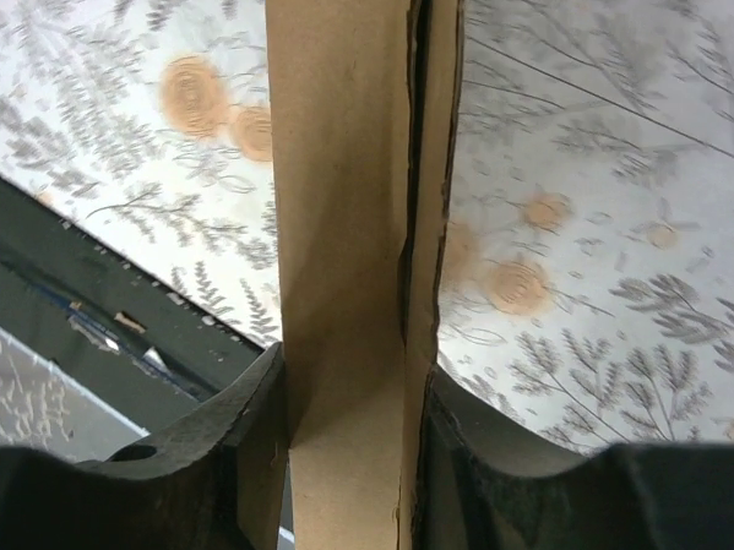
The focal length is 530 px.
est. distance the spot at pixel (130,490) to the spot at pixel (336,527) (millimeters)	108
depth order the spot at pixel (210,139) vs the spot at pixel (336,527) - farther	spot at pixel (210,139)
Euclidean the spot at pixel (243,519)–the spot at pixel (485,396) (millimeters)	218
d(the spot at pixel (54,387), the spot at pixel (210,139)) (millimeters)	252
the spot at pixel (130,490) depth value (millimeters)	43
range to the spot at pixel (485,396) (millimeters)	280
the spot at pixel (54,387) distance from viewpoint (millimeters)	395
